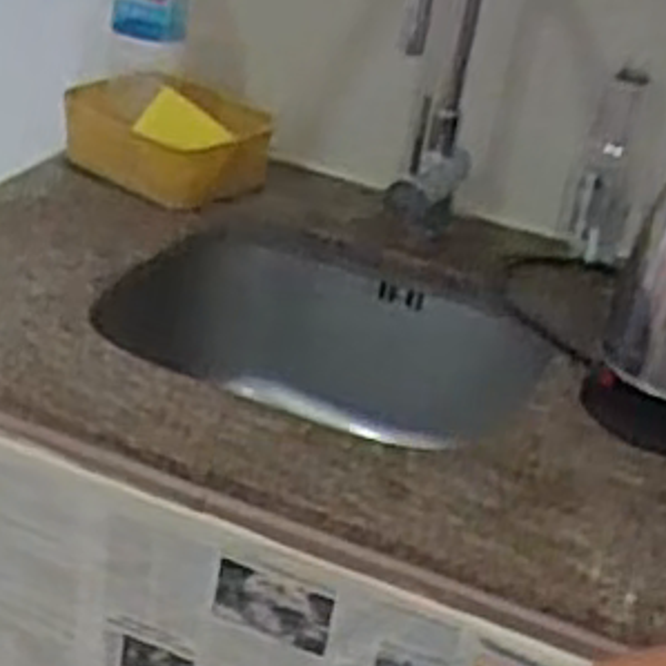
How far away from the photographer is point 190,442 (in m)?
1.045

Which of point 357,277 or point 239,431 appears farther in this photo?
point 357,277

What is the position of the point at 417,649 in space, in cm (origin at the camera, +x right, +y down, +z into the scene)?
(6.4, 23.6, 102.8)

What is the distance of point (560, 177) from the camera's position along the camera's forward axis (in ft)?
5.390

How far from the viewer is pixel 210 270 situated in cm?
147.5

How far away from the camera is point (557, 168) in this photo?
1.638 meters

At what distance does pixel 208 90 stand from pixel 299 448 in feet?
2.354

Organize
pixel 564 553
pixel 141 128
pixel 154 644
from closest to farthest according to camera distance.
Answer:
pixel 564 553 → pixel 154 644 → pixel 141 128

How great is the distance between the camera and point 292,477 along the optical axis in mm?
1024

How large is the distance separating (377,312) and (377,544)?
21.29 inches

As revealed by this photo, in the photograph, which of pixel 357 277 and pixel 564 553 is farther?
pixel 357 277

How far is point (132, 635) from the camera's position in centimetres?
113.4

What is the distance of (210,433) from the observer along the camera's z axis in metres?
1.052

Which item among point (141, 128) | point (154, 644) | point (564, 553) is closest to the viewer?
point (564, 553)

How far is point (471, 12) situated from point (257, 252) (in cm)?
32.9

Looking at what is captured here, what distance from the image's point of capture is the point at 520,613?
976mm

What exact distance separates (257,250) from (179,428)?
0.456 metres

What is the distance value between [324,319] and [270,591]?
1.597 feet

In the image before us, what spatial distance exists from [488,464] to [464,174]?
0.571 metres

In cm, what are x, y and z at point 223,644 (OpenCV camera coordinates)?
(-8.8, 25.2, 110.4)

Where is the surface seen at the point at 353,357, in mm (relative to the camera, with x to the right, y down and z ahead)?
(22, 27, 1520)

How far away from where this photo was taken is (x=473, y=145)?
1585mm
